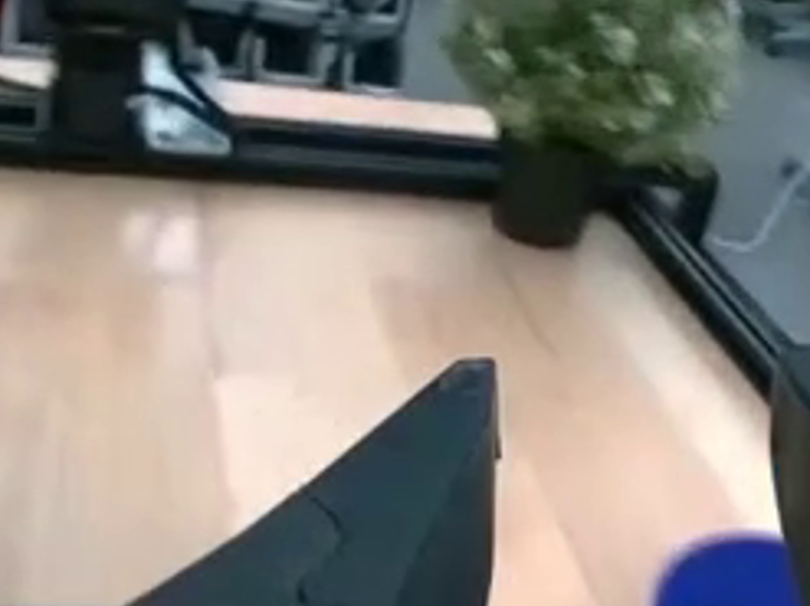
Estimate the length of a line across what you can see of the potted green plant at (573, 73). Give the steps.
Real span: about 15.7 cm
Edges: (485, 97), (735, 30)
Apparent span = sqrt((735 - 485)^2 + (97 - 30)^2) = 259 px
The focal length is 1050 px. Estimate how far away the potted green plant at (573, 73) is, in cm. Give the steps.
Depth = focal length * real span / apparent span = 1050 * 15.7 / 259 = 63.6 cm
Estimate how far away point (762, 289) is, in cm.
274.8
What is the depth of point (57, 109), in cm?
65.2
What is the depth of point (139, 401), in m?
0.482
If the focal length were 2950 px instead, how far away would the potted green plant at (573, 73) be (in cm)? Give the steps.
Depth = focal length * real span / apparent span = 2950 * 15.7 / 259 = 178.8 cm
